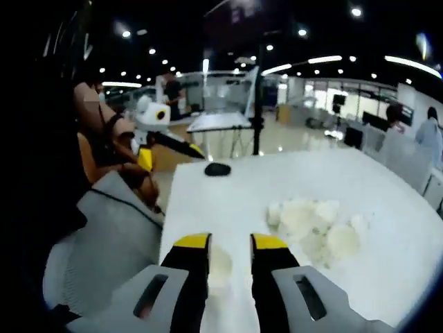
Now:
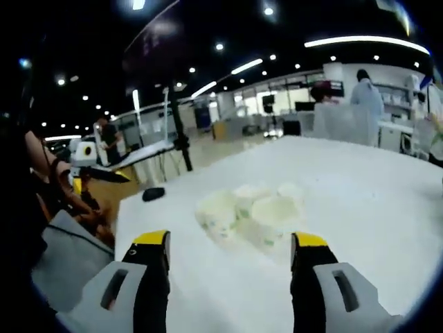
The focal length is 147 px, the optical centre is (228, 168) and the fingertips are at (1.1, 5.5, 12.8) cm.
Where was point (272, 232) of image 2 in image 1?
[334, 257]
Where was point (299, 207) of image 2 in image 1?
[361, 241]
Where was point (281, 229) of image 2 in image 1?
[341, 256]
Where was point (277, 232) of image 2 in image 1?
[338, 257]
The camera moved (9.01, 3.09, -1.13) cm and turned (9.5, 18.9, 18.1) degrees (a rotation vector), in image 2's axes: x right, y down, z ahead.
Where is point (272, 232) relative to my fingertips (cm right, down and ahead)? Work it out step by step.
In image 1: (334, 257)
Lens distortion: too large to triangulate
Estimated depth ≈ 19.1 cm
Right of the camera ≈ 6.2 cm
Down from the camera ≈ 9.2 cm
From the fingertips = (right, down, depth) − fingertips = (6.2, 9.2, 19.1) − (1.1, 5.5, 12.8) = (5.1, 3.7, 6.3) cm
Is that point where the fingertips would close? no
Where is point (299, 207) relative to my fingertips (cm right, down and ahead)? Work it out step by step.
In image 1: (361, 241)
Lens distortion: too large to triangulate
Estimated depth ≈ 23.4 cm
Right of the camera ≈ 12.5 cm
Down from the camera ≈ 6.8 cm
From the fingertips = (right, down, depth) − fingertips = (12.5, 6.8, 23.4) − (1.1, 5.5, 12.8) = (11.4, 1.3, 10.6) cm
Is that point where the fingertips would close? no
